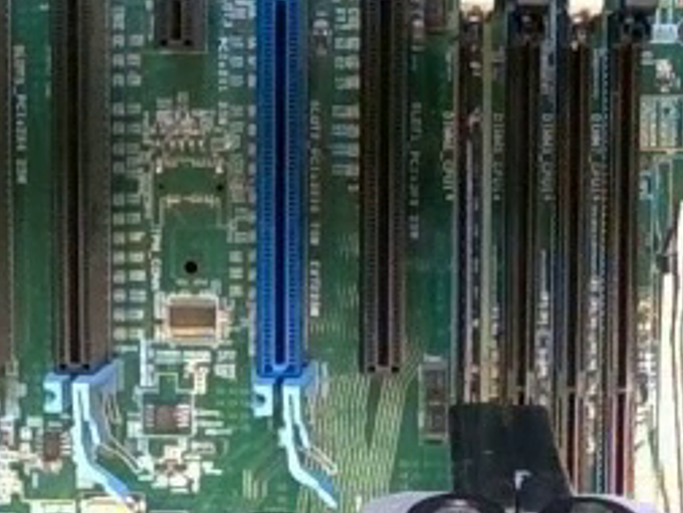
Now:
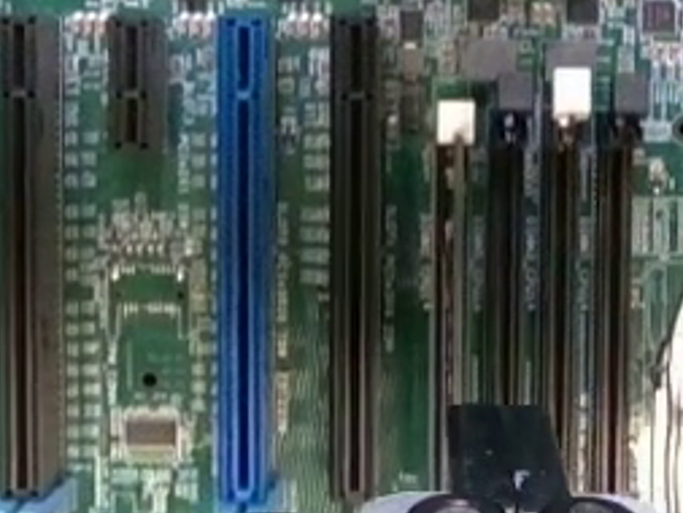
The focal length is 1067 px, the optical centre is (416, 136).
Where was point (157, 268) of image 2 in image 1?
[198, 162]
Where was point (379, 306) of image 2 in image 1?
[405, 197]
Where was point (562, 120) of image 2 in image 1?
[577, 17]
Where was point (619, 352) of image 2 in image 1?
[629, 239]
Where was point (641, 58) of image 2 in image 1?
out of view
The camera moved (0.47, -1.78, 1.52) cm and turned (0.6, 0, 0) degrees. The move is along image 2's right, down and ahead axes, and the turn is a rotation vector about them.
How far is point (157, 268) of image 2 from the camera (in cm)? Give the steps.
Match in image 1: (198, 162)
Lens distortion: small
Corrected for the turn = (198, 162) rotated by (-0.6, 0, 0) degrees = (198, 173)
Disparity in y = 173 - 268 = -95 px
Pixels from centre = 173 - 136 = 37 px
Depth = (focal length × move down - pixels from centre × move ahead) / disparity = (1067 × (-1.78) - 37 × 1.52) / (-95) = (-1899.26 - 56.24) / (-95) = -1955.5 / (-95) = 20.6 cm
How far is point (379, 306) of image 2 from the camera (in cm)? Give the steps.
Match in image 1: (405, 197)
Lens distortion: small
Corrected for the turn = (405, 197) rotated by (-0.6, 0, 0) degrees = (405, 208)
Disparity in y = 208 - 306 = -98 px
Pixels from centre = 208 - 136 = 72 px
Depth = (focal length × move down - pixels from centre × move ahead) / disparity = (1067 × (-1.78) - 72 × 1.52) / (-98) = (-1899.26 - 109.44) / (-98) = -2008.7 / (-98) = 20.5 cm
